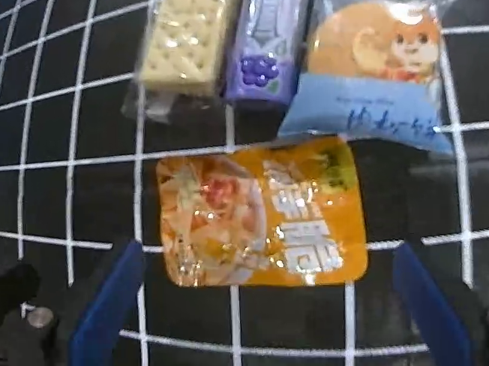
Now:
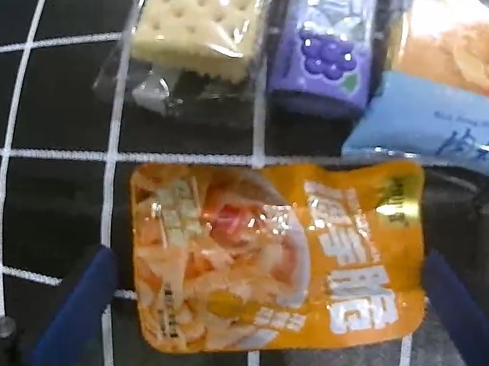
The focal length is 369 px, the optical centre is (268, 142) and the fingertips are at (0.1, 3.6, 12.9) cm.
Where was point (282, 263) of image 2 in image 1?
[248, 217]
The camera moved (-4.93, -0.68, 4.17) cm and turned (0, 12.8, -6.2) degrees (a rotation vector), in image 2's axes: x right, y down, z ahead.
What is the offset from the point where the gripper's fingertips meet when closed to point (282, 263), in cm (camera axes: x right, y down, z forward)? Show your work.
Same point in image 1: (248, 217)
Lens distortion: small
Corrected for the turn = (248, 217) rotated by (0, -12.8, 6.2) degrees = (155, 213)
Disparity in x = 155 − 282 = -127 px
Pixels from centre = 155 − 268 = -113 px
Depth = (focal length × move right − pixels from centre × move ahead) ÷ disparity = (369 × (-4.93) − (-113) × 4.17) ÷ (-127) = (-1819.17 − (-471.21)) ÷ (-127) = -1347.96 ÷ (-127) = 10.6 cm
Right of the camera = (x − centre x) × depth ÷ focal length = (282 − 268) × 10.6 ÷ 369 = 0.4 cm
Down from the camera = (y − centre y) × depth ÷ focal length = (263 − 142) × 10.6 ÷ 369 = 3.5 cm
From the fingertips = (right, down, depth) − fingertips = (0.4, 3.5, 10.6) − (0.1, 3.6, 12.9) = (0.3, -0.1, -2.3) cm
Between the fingers? yes
